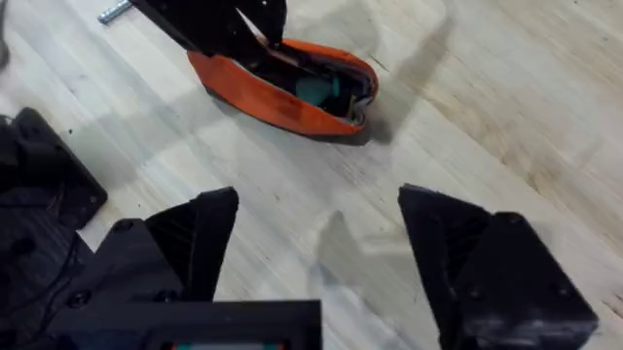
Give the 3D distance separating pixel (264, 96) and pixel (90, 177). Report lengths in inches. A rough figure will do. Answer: Approx. 12 inches
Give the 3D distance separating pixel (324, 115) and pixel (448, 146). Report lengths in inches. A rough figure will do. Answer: Approx. 6 inches
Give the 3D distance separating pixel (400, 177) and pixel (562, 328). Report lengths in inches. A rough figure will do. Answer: Approx. 13 inches
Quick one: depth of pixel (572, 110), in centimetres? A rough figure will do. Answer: Approx. 39 centimetres
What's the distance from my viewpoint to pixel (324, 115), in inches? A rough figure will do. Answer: Approx. 14 inches
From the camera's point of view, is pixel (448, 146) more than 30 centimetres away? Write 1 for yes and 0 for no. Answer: 1
